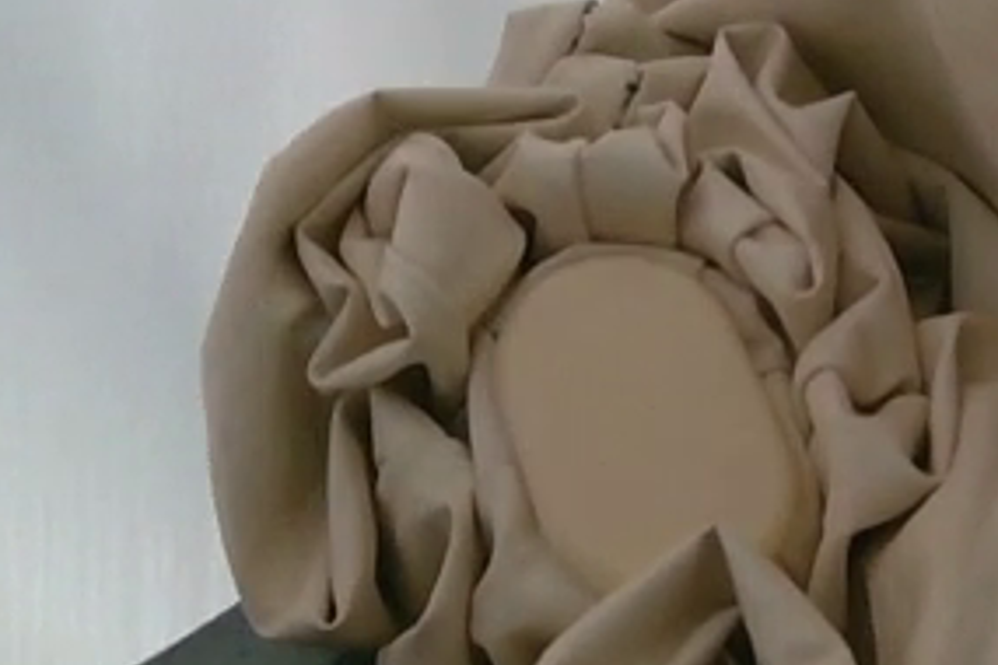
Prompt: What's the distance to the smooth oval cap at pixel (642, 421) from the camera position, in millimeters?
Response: 85 millimeters, roughly.

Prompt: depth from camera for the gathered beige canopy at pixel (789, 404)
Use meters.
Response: It's 0.087 meters away.

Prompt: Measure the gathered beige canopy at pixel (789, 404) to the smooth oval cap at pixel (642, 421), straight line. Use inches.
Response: The distance is about 0.4 inches.

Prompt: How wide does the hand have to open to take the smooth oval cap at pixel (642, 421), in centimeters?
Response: I'd put it at 1.6 centimeters.

